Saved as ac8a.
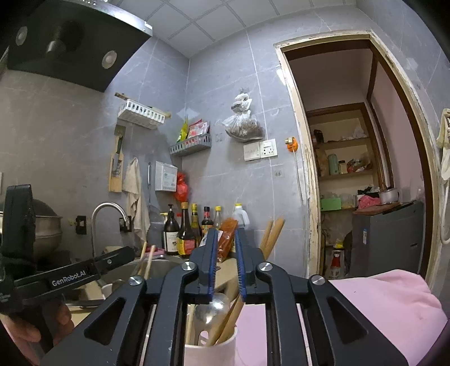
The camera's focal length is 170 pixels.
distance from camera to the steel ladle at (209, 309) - 0.140 metres
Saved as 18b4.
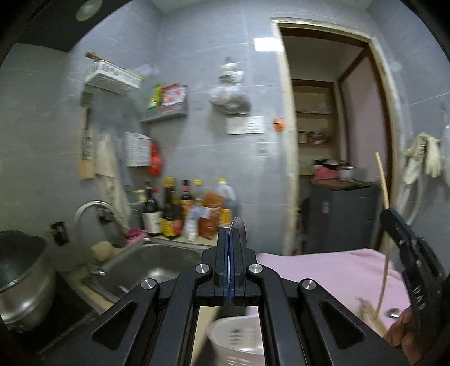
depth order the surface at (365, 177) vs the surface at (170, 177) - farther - the surface at (365, 177)
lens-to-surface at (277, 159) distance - 0.790 metres
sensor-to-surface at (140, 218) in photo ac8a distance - 0.755 metres
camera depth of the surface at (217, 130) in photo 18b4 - 0.827 metres
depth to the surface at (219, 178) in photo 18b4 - 0.864 metres
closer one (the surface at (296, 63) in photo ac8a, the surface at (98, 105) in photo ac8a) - the surface at (98, 105) in photo ac8a
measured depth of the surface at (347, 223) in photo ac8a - 1.551 metres
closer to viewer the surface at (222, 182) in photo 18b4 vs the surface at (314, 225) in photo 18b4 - the surface at (222, 182) in photo 18b4
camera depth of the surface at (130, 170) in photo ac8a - 0.784 metres
